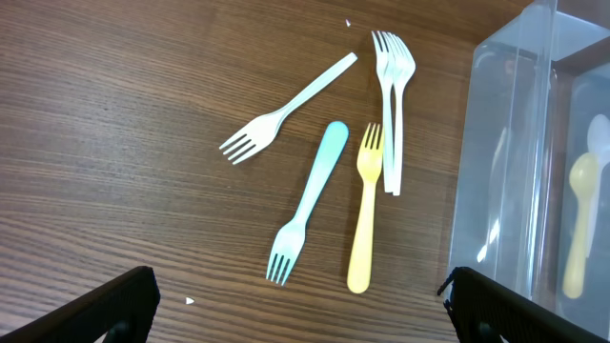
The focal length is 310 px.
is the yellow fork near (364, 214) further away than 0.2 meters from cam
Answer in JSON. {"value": true}
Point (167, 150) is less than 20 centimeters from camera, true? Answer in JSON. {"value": false}
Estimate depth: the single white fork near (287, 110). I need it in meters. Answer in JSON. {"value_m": 0.291}
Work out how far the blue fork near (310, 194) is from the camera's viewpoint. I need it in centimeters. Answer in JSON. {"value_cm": 28.7}
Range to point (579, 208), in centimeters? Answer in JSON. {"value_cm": 34.6}
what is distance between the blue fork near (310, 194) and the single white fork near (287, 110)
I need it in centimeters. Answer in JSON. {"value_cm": 8.2}
